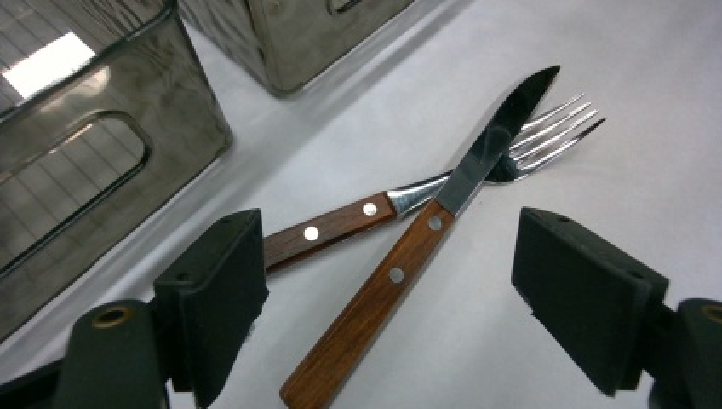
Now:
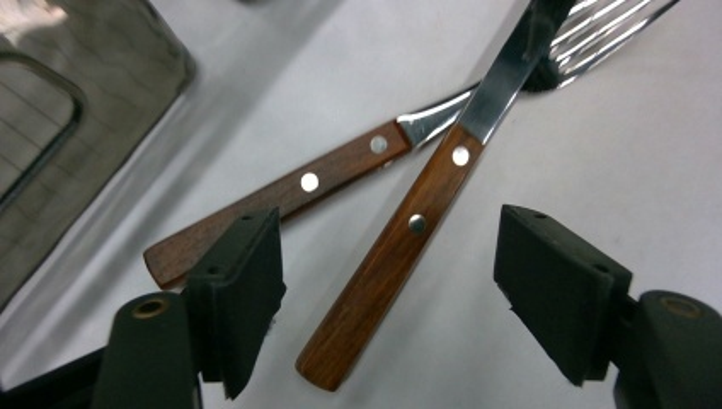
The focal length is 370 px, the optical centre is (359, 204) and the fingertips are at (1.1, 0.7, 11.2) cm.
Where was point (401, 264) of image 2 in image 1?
[380, 308]
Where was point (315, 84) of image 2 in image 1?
[324, 160]
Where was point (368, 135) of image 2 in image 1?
[362, 201]
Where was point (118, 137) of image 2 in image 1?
[162, 184]
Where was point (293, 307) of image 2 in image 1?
[283, 342]
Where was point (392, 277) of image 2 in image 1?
[373, 317]
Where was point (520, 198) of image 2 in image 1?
[486, 264]
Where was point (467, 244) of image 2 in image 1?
[439, 299]
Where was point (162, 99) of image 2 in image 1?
[202, 160]
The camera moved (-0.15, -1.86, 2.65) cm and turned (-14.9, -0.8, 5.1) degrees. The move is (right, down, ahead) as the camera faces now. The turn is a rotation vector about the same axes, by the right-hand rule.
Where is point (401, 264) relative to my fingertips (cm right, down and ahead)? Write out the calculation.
In image 1: (380, 308)
Lens distortion: small
Corrected for the turn = (380, 308) rotated by (14.9, 0.8, -5.1) degrees = (389, 207)
Disparity in y = 207 - 264 = -57 px
Pixels from centre = 207 - 204 = 3 px
Depth = (focal length * move down - pixels from centre * move ahead) / disparity = (370 * (-1.86) - 3 * 2.65) / (-57) = (-688.2 - 7.95) / (-57) = -696.15 / (-57) = 12.2 cm
Right of the camera = (x - centre x) * depth / focal length = (401 - 359) * 12.2 / 370 = 1.4 cm
Down from the camera = (y - centre y) * depth / focal length = (264 - 204) * 12.2 / 370 = 2.0 cm
Offset = (right, down, depth) - fingertips = (1.4, 2.0, 12.2) - (1.1, 0.7, 11.2) = (0.3, 1.3, 1.0) cm
Between the fingers? maybe
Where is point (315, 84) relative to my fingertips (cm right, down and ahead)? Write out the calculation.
In image 1: (324, 160)
Lens distortion: small
Corrected for the turn = (324, 160) rotated by (14.9, 0.8, -5.1) degrees = (319, 61)
Disparity in y = 61 - 84 = -23 px
Pixels from centre = 61 - 204 = -143 px
Depth = (focal length * move down - pixels from centre * move ahead) / disparity = (370 * (-1.86) - (-143) * 2.65) / (-23) = (-688.2 - (-378.95)) / (-23) = -309.25 / (-23) = 13.4 cm
Right of the camera = (x - centre x) * depth / focal length = (315 - 359) * 13.4 / 370 = -1.6 cm
Down from the camera = (y - centre y) * depth / focal length = (84 - 204) * 13.4 / 370 = -4.3 cm
Offset = (right, down, depth) - fingertips = (-1.6, -4.3, 13.4) - (1.1, 0.7, 11.2) = (-2.7, -5.0, 2.2) cm
Between the fingers? no
